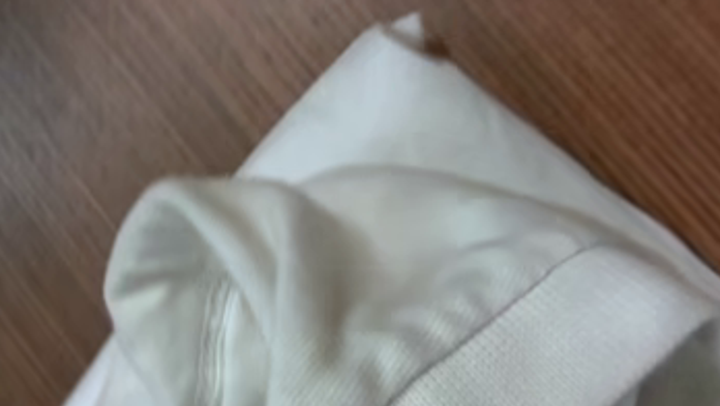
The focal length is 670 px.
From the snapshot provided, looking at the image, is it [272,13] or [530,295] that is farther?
[272,13]

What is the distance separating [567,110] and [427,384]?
0.085m

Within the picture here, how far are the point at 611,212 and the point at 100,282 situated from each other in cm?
12.8

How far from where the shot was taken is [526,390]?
81 mm

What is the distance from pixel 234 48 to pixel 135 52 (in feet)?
0.090

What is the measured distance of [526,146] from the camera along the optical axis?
143mm

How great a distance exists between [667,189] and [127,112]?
0.128 metres

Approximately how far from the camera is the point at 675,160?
0.141 meters

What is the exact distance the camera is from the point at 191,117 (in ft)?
0.545

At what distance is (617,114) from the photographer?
143 mm

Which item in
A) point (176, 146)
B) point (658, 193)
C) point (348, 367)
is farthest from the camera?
point (176, 146)

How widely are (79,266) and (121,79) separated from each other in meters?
0.052

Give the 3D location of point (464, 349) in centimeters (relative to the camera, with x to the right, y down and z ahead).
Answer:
(1.3, 1.8, 8.2)

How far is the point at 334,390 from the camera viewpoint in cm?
7.9

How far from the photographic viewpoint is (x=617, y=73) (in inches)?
5.59

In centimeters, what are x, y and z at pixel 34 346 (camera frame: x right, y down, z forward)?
(-9.3, 4.1, 18.4)

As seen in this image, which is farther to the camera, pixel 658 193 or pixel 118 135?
pixel 118 135

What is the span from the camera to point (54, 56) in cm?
17.5

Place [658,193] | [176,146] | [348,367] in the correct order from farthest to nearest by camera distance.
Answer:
[176,146] → [658,193] → [348,367]

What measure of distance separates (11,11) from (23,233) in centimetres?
6.0

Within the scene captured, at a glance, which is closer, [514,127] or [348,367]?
[348,367]

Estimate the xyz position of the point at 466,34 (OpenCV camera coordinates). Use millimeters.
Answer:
(23, -36, 149)

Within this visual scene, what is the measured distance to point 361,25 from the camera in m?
0.154
